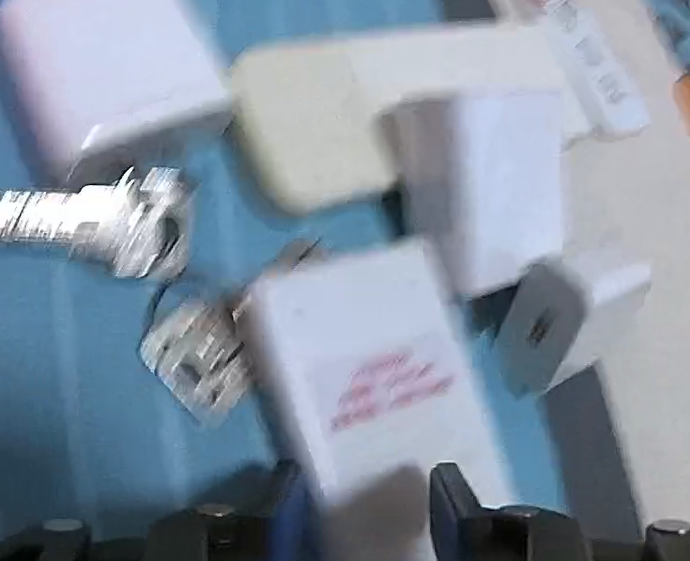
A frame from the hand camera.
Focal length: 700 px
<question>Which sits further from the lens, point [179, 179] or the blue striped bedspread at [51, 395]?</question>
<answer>point [179, 179]</answer>
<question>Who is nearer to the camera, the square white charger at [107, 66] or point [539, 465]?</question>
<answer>the square white charger at [107, 66]</answer>
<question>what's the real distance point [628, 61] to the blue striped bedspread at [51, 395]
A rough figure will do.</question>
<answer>293 millimetres</answer>
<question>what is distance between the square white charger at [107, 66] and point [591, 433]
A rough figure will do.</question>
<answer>189 millimetres</answer>
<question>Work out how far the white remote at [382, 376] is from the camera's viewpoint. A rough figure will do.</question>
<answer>177 millimetres</answer>
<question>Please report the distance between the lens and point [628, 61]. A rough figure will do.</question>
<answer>312 millimetres</answer>
